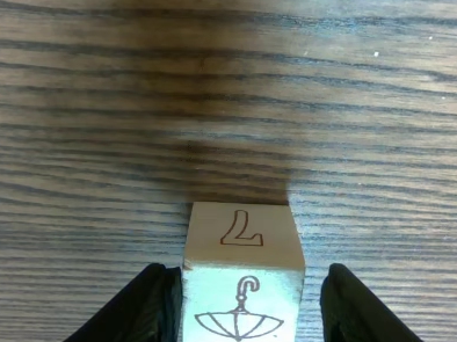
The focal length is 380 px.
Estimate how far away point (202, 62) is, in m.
0.102
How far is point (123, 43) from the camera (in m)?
0.101
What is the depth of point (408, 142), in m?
0.111
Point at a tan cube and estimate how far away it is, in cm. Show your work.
Pixel: (244, 261)
Opposite edges: (183, 274), (302, 280)
Size in pixels = sqrt((302 - 183)^2 + (280 - 274)^2) = 119 px
True size: about 2.9 cm
Distance = focal length * true size / size in pixels = 380 * 2.9 / 119 = 9.3 cm
